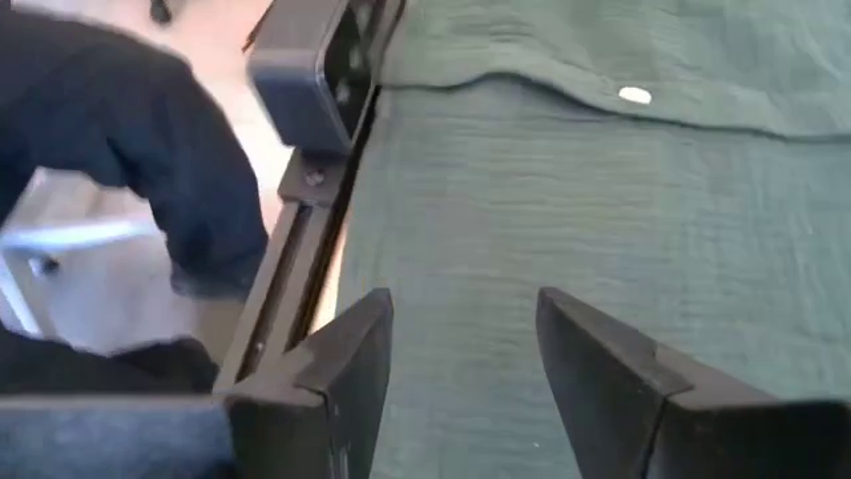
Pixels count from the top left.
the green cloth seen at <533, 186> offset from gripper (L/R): 3.4 centimetres to the right
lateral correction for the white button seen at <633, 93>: right
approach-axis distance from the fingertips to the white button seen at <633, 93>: 11.5 centimetres
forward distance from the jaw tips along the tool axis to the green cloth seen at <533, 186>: 8.1 centimetres
